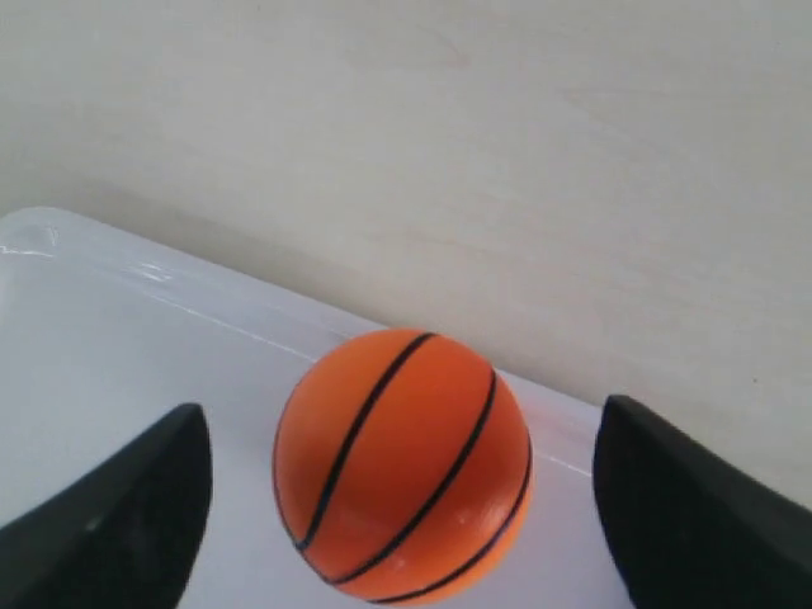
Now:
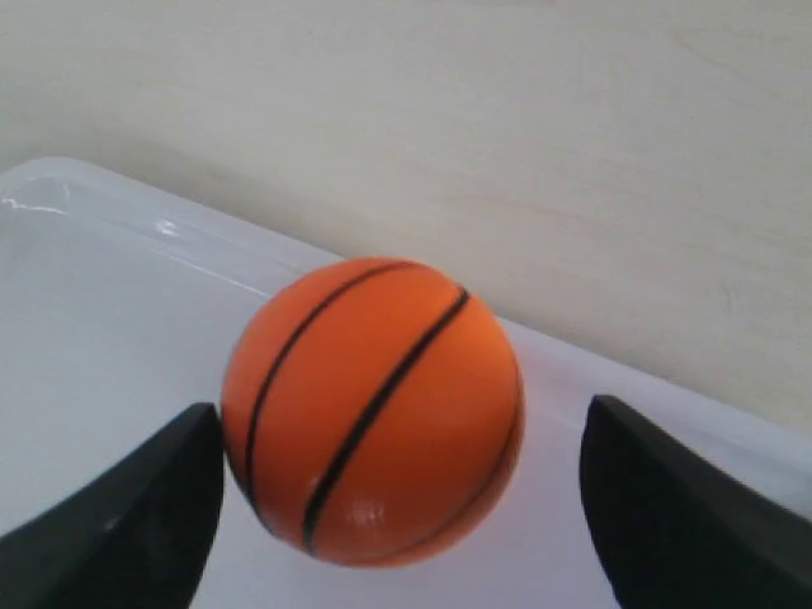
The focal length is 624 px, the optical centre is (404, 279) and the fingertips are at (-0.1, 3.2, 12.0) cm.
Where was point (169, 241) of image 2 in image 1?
[158, 285]
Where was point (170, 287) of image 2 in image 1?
[157, 325]
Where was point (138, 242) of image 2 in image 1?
[128, 286]
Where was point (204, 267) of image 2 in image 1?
[189, 307]
